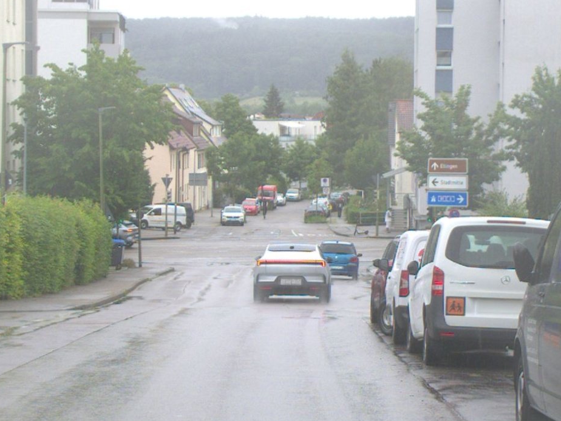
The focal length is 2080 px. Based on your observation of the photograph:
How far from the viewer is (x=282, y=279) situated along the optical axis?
53.0 metres

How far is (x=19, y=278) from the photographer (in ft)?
161

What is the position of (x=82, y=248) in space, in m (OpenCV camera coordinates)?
(-5.53, 1.04, 57.84)

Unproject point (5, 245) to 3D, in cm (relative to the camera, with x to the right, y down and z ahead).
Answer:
(-630, 79, 4756)

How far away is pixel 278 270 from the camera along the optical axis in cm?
5305

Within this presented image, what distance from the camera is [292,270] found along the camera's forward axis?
2082 inches

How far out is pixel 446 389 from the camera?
85.3 ft

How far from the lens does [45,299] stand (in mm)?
50481

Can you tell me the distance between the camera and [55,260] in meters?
53.5

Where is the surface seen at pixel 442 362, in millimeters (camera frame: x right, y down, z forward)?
(2091, 1950, 26928)

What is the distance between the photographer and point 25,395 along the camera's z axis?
20053 millimetres

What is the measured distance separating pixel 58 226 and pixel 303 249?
6336 millimetres

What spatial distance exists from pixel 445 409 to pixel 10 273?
78.4ft

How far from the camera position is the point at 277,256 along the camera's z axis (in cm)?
5318
